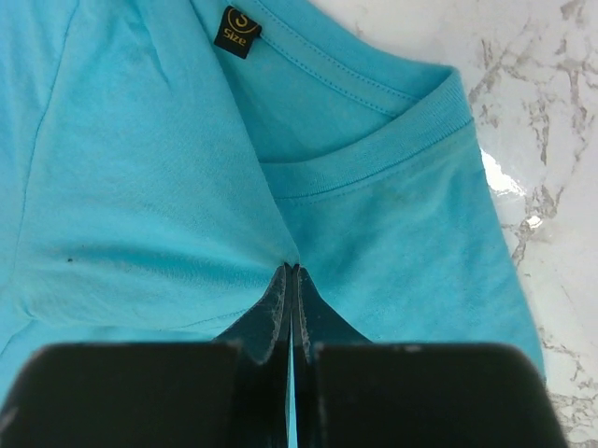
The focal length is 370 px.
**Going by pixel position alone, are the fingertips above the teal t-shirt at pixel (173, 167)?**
No.

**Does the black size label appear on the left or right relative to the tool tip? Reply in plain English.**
I'd say left.

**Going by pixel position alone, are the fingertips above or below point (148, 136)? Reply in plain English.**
In the 2D image, the fingertips are below point (148, 136).

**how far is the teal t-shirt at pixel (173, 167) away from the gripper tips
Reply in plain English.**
2.9 inches from the fingertips.

